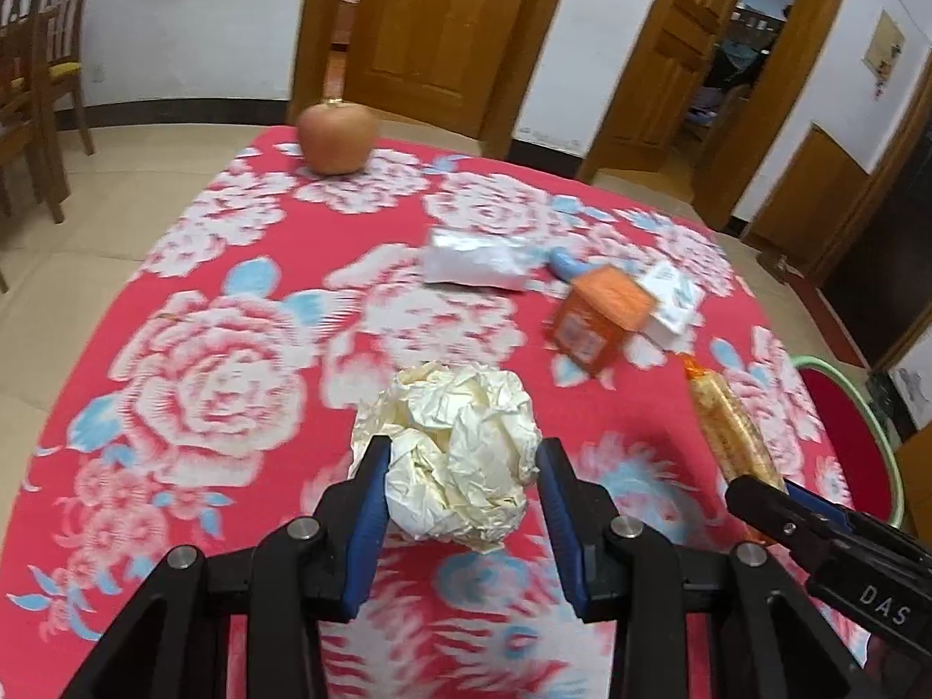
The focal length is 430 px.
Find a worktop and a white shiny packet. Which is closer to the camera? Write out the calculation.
Worktop: pixel (215, 380), depth ≈ 17.8 cm
White shiny packet: pixel (477, 259), depth ≈ 25.6 cm
Comparison: 17.8 < 25.6
Closer: worktop
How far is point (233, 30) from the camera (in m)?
1.185
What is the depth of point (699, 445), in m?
0.232
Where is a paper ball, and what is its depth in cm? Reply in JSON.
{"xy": [456, 435], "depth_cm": 10.7}
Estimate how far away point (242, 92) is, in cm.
141.2
